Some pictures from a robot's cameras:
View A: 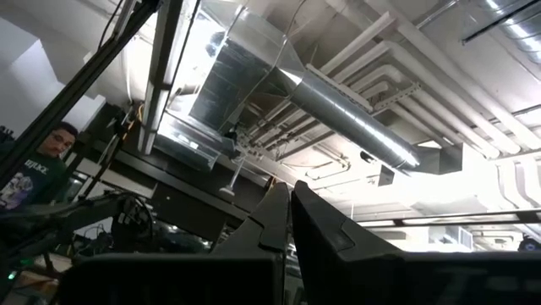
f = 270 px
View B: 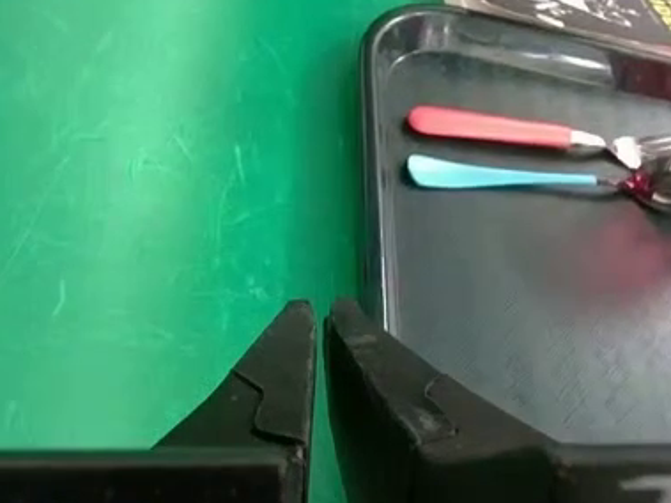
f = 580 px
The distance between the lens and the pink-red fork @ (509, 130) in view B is 0.33 m.
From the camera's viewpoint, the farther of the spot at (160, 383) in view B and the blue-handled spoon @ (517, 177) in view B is the blue-handled spoon @ (517, 177) in view B.
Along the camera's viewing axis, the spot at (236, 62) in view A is 2.48 m out.
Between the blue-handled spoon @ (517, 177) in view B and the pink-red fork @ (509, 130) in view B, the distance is 0.03 m.
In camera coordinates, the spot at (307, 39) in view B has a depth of 0.35 m.
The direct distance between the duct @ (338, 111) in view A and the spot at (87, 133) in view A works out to 3.85 m.
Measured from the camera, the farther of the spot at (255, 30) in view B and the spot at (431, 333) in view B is the spot at (255, 30) in view B.
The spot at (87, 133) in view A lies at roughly 4.23 m from the camera.
